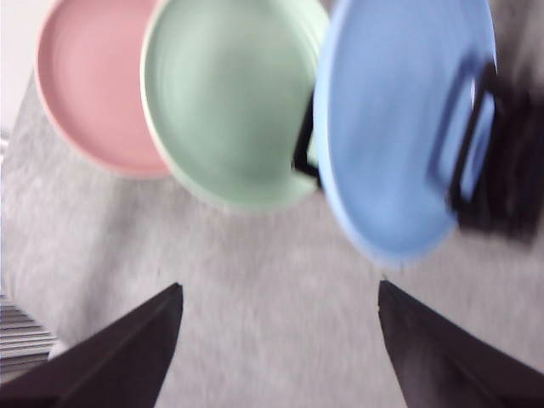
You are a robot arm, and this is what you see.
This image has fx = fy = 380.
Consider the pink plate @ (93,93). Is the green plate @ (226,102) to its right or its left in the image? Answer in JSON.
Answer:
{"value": "right"}
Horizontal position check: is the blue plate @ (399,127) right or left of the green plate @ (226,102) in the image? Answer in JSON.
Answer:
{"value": "right"}
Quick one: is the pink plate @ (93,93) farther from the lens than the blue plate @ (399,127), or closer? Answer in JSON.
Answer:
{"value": "farther"}
